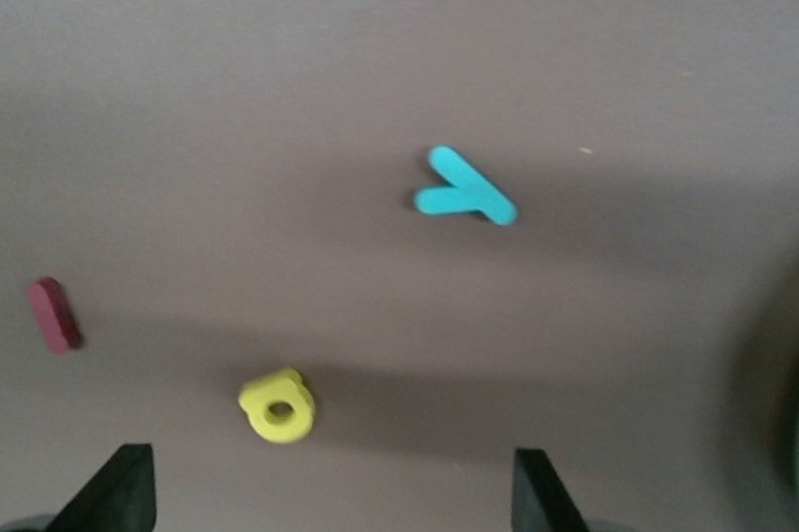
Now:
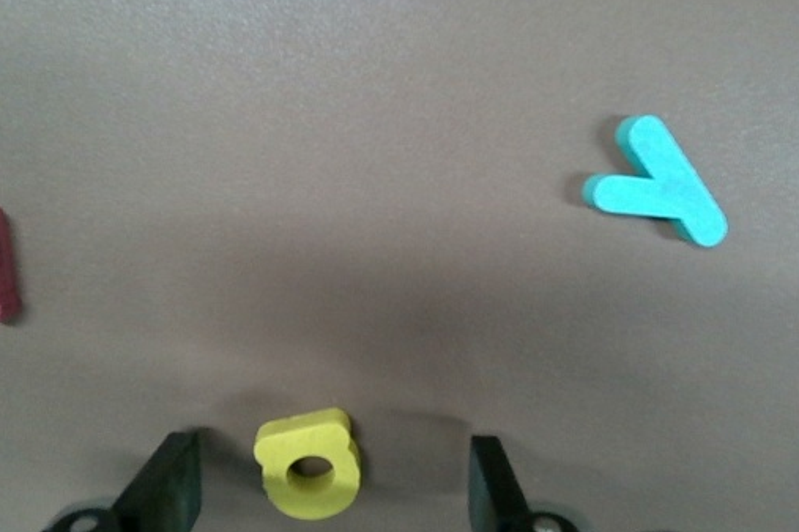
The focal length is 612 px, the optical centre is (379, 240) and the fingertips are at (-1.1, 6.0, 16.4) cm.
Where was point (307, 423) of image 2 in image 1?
[271, 381]
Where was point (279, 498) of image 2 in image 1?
[263, 431]
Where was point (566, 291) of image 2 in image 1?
[418, 270]
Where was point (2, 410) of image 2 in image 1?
[82, 402]
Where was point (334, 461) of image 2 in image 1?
[293, 404]
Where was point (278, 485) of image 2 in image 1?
[260, 423]
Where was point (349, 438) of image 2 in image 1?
[300, 387]
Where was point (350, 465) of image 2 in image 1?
[303, 404]
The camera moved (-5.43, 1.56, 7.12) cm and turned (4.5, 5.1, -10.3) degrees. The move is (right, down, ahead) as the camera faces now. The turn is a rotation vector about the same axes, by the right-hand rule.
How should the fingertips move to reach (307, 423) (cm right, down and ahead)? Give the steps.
In image 1: (271, 381)
Lens distortion: small
Without the rotation = (271, 381) rotated by (-4.5, -5.1, 10.3) degrees = (182, 408)
Disparity in x = 182 − 307 = -125 px
Pixels from centre = 182 − 379 = -197 px
Depth = (focal length × move right − pixels from centre × move ahead) / disparity = (612 × (-5.43) − (-197) × 7.12) / (-125) = (-3323.16 − (-1402.64)) / (-125) = -1920.52 / (-125) = 15.4 cm
Right of the camera = (x − centre x) × depth / focal length = (307 − 379) × 15.4 / 612 = -1.8 cm
Down from the camera = (y − centre y) × depth / focal length = (423 − 240) × 15.4 / 612 = 4.6 cm
From the fingertips = (right, down, depth) − fingertips = (-1.8, 4.6, 15.4) − (-1.1, 6.0, 16.4) = (-0.7, -1.4, -1.0) cm
Between the fingers? maybe
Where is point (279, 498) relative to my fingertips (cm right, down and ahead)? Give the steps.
In image 1: (263, 431)
Lens distortion: small
Without the rotation = (263, 431) rotated by (-4.5, -5.1, 10.3) degrees = (163, 460)
Disparity in x = 163 − 279 = -116 px
Pixels from centre = 163 − 379 = -216 px
Depth = (focal length × move right − pixels from centre × move ahead) / disparity = (612 × (-5.43) − (-216) × 7.12) / (-116) = (-3323.16 − (-1537.92)) / (-116) = -1785.24 / (-116) = 15.4 cm
Right of the camera = (x − centre x) × depth / focal length = (279 − 379) × 15.4 / 612 = -2.5 cm
Down from the camera = (y − centre y) × depth / focal length = (498 − 240) × 15.4 / 612 = 6.5 cm
From the fingertips = (right, down, depth) − fingertips = (-2.5, 6.5, 15.4) − (-1.1, 6.0, 16.4) = (-1.4, 0.5, -1.0) cm
Between the fingers? yes
